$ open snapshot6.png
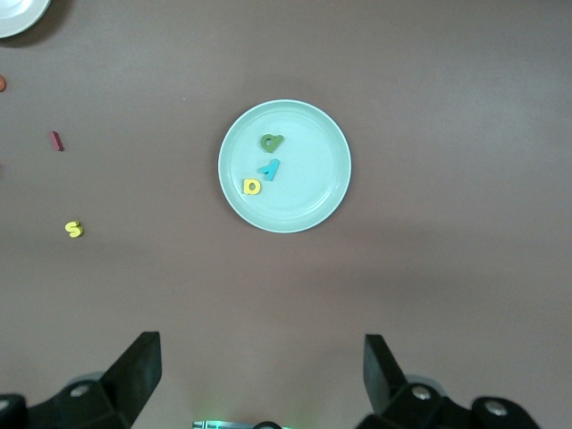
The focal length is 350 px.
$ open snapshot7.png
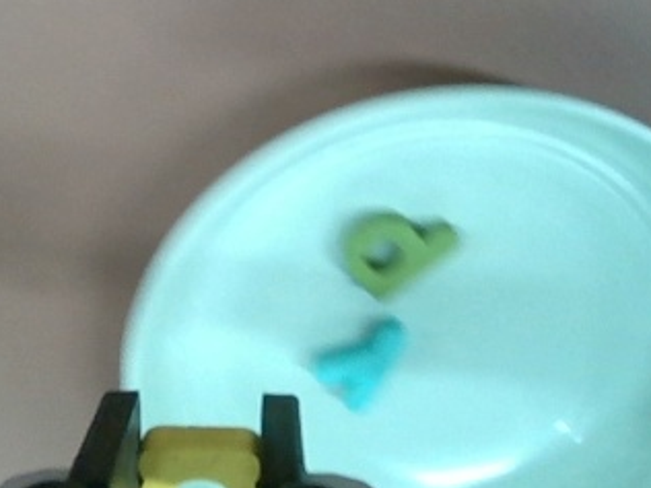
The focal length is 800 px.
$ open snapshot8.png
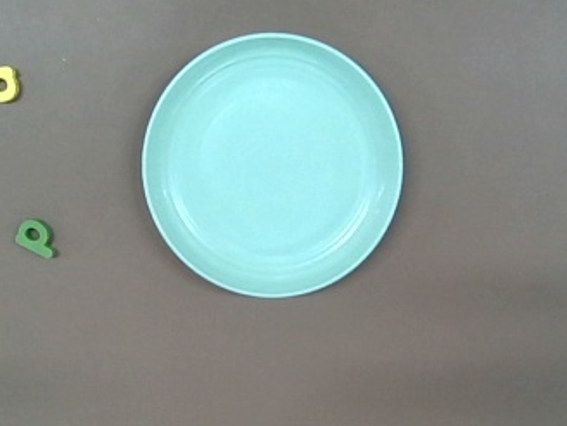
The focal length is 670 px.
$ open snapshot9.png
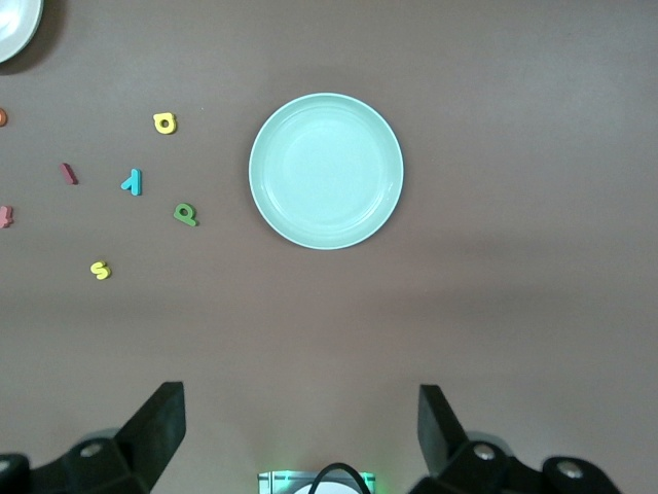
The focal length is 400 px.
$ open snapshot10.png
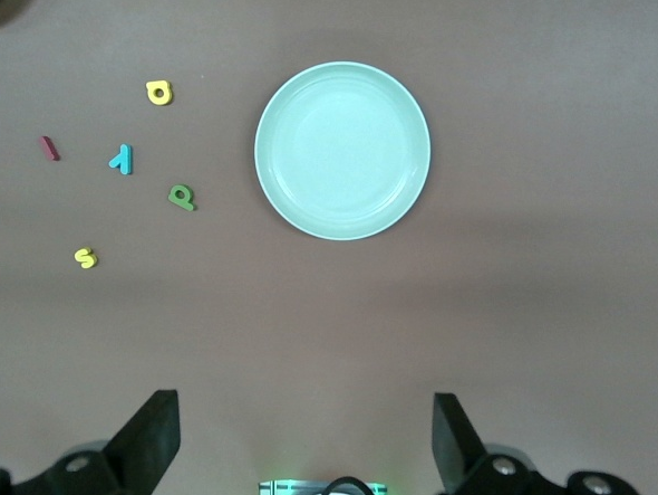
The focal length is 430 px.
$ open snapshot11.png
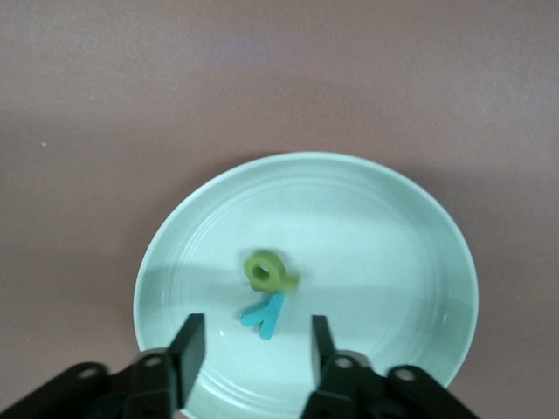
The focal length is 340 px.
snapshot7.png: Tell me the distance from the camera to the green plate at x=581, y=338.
27.3 centimeters

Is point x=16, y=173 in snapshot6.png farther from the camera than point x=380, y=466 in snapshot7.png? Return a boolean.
True

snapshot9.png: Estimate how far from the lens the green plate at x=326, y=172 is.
53.2 centimeters

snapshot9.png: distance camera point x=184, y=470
66.2 centimeters

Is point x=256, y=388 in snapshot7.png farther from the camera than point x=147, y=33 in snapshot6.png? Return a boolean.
False

